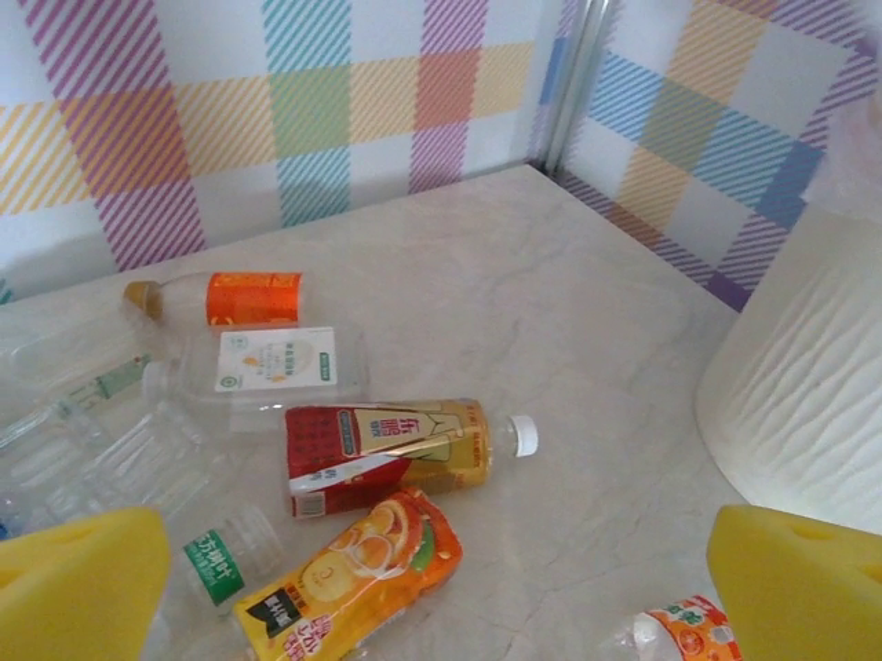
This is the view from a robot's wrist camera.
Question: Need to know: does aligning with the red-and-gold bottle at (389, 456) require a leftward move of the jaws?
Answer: Yes

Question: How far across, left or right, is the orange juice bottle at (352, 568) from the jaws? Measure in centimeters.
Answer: left: 4.6

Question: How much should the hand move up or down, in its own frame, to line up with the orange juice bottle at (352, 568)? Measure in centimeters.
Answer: down: 17.7

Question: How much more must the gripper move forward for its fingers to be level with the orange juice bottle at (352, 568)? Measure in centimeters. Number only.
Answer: 14.4

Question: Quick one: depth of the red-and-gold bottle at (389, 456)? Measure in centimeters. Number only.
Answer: 35.1

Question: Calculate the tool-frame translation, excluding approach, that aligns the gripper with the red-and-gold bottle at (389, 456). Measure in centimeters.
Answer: left: 2.9 and down: 15.4

